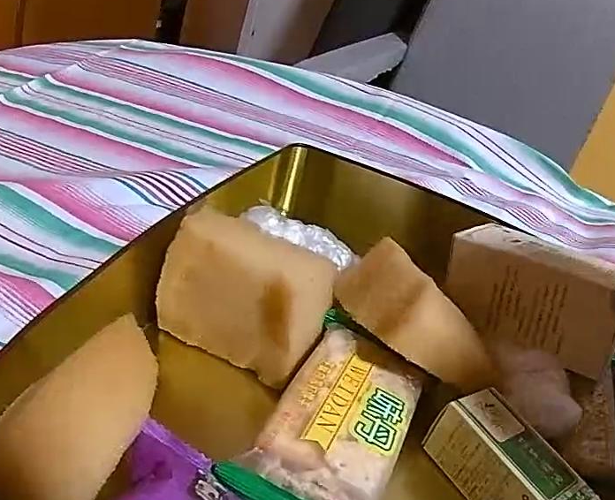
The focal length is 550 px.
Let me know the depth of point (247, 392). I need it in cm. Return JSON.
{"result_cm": 23.7}
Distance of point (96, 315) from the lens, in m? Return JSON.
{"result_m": 0.215}
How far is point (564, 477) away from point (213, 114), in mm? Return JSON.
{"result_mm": 418}
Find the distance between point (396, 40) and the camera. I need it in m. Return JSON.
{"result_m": 1.009}
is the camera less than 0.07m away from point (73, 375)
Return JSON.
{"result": false}
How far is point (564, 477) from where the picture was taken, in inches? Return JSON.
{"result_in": 7.3}
